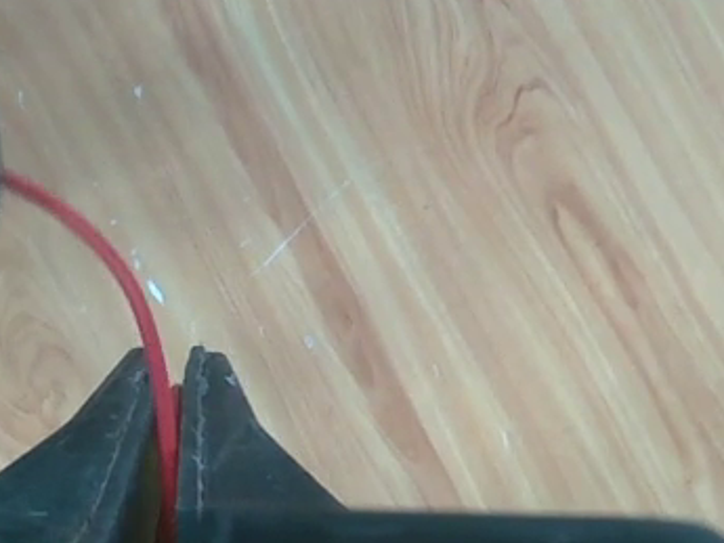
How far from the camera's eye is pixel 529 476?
12.53 inches

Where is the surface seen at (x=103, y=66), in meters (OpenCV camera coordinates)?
(-0.089, -0.071, 0.300)

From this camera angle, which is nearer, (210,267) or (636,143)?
(210,267)

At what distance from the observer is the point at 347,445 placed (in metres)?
0.301

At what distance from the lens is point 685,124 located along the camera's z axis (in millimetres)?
364

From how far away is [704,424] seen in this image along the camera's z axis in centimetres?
34.2

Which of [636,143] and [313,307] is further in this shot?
[636,143]

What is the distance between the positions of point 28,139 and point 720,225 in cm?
25.3

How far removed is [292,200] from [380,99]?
51 mm

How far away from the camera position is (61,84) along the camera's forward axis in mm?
294

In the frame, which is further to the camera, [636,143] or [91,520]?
[636,143]

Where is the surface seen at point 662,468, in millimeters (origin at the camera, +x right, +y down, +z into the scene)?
(101, 68, 334)

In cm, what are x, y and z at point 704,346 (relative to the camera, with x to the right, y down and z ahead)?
(12.0, 2.7, 34.8)

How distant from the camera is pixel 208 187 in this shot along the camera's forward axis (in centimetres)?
30.3

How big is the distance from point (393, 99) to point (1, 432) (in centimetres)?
17.8

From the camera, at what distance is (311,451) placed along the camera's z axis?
11.69 inches

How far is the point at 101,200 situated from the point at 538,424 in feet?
0.547

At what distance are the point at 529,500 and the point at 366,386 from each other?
67 millimetres

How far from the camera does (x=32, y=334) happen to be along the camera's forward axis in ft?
0.906

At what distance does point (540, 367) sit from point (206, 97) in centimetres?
14.9

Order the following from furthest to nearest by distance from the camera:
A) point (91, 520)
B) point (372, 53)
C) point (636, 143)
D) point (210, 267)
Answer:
point (636, 143) > point (372, 53) > point (210, 267) > point (91, 520)

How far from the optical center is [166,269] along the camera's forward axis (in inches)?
11.55

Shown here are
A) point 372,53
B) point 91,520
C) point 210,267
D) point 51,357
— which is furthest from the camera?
point 372,53
